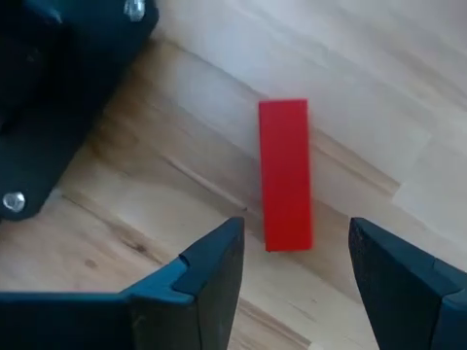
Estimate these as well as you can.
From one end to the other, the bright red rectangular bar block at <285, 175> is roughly 8cm.
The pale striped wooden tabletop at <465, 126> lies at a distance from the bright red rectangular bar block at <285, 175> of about 10cm.
